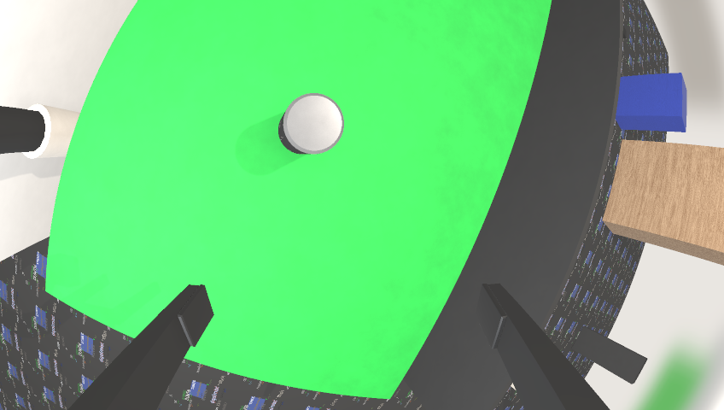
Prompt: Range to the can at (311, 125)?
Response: 0.340 m

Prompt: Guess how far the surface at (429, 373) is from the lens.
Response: 0.667 m

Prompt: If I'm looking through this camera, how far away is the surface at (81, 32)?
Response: 0.330 m

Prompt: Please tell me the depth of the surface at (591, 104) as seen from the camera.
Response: 0.524 m

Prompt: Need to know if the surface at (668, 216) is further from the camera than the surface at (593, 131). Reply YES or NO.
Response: YES

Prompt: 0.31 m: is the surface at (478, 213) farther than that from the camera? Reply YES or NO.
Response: YES

